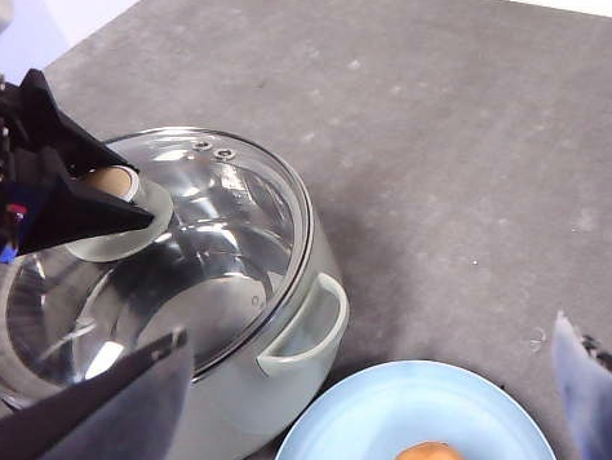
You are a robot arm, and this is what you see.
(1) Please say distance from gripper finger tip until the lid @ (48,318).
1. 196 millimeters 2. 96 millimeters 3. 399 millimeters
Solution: 3.
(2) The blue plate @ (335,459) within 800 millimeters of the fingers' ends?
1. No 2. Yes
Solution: 2.
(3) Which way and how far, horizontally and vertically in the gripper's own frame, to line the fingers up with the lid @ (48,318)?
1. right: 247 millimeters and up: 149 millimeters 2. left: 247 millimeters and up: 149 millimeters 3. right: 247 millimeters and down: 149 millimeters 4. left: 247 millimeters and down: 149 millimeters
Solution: 4.
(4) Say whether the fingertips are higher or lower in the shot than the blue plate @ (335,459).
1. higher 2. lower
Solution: 1.
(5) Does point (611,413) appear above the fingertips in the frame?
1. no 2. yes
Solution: 1.
